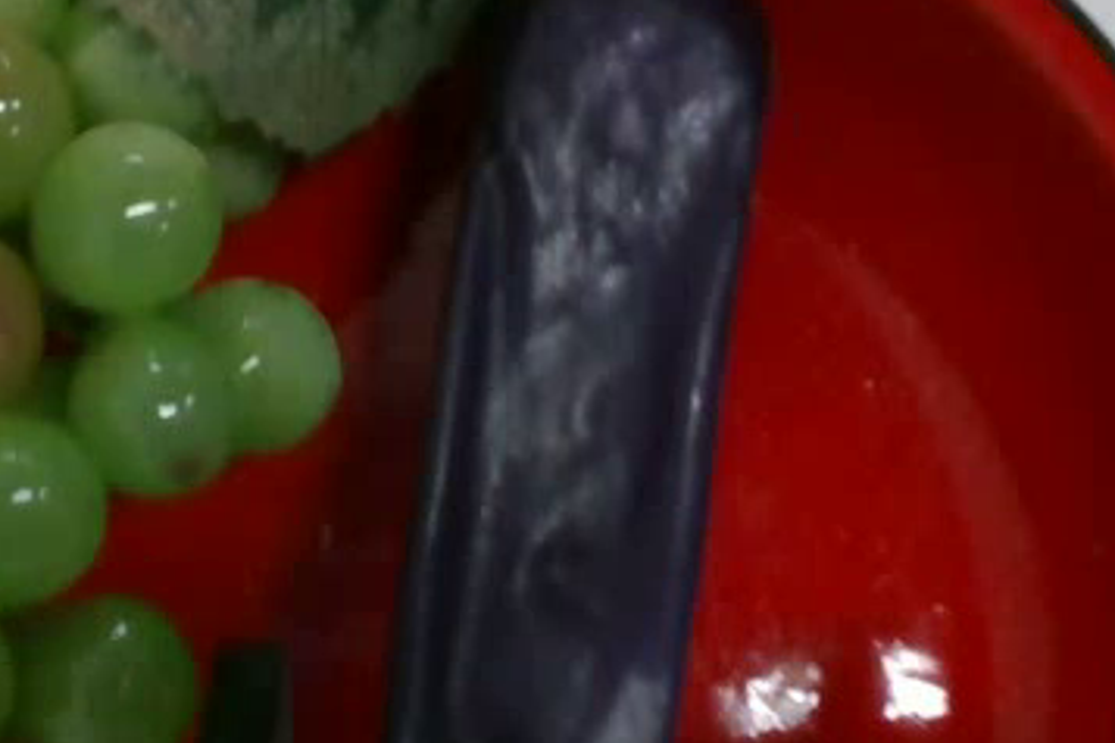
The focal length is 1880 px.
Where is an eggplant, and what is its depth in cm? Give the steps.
Pixel: (582, 432)
Edge pixels: (433, 431), (711, 471)
Size in pixels = sqrt((711 - 433)^2 + (471 - 431)^2) = 281 px
Real size ≈ 3.1 cm
Distance = focal length * real size / size in pixels = 1880 * 3.1 / 281 = 20.7 cm
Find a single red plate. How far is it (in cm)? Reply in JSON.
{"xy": [957, 335], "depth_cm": 23.8}
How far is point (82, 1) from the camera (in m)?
0.20
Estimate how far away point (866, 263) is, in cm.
24.3
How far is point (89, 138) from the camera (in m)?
0.19
